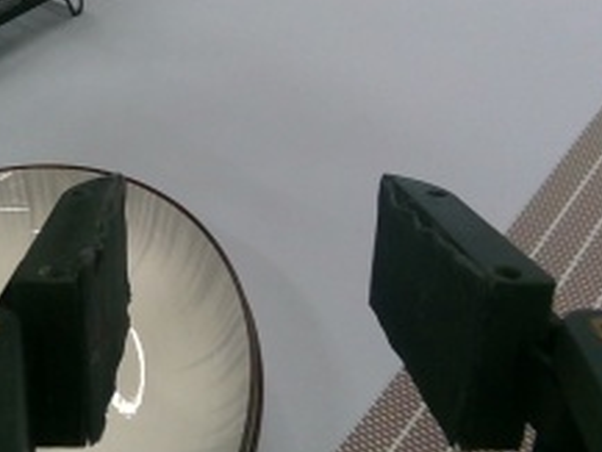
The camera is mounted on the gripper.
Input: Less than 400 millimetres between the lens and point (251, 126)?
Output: Yes.
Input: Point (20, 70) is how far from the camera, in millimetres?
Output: About 345 millimetres.
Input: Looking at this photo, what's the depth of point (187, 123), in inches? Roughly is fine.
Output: About 12 inches.
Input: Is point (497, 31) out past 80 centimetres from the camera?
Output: No.
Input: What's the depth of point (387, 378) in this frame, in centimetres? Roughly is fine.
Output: About 21 centimetres.
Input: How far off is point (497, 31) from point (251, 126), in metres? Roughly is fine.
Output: About 0.15 metres.
